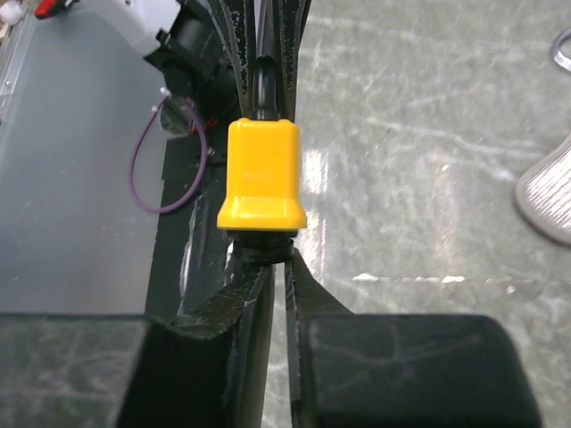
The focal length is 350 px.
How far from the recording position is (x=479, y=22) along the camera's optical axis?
17.12 inches

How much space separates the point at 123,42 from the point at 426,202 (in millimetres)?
583

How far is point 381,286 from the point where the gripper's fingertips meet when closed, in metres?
0.252

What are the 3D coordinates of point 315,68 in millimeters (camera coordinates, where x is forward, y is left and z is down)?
(485, -32, -199)

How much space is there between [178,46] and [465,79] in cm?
33.0

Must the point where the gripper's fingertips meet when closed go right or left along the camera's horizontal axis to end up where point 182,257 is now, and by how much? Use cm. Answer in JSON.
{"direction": "left", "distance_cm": 13.4}

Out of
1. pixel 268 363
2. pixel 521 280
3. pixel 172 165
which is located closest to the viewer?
pixel 521 280

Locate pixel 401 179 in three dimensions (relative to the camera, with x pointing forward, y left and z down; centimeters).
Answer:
(40.1, -12.6, -3.7)

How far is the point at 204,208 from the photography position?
0.460m

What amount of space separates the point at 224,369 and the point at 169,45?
372 millimetres

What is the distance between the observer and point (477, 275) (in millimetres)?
349

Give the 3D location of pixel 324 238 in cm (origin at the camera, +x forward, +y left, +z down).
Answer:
(40.6, -3.7, 3.1)

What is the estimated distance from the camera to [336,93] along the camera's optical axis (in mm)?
462

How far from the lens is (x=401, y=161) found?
0.408m

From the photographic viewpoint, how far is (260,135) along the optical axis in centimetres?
10.8

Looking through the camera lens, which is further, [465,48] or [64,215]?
[64,215]

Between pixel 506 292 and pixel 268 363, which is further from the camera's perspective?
pixel 268 363

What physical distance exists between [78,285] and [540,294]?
0.551m

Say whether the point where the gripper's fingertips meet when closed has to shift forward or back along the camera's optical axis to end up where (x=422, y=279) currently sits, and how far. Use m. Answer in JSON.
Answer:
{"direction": "forward", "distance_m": 0.213}

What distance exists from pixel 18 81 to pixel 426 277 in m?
0.806

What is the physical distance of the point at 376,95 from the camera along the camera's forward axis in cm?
44.4

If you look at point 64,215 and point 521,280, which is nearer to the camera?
point 521,280

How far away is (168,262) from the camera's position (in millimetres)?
449

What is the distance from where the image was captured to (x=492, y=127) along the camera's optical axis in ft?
1.282

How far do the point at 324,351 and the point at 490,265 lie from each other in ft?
1.204

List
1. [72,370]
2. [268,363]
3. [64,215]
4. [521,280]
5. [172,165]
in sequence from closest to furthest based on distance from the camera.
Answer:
[72,370] → [521,280] → [268,363] → [172,165] → [64,215]

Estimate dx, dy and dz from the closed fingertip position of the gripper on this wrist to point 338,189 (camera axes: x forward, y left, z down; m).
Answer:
(0.271, -0.061, -0.045)
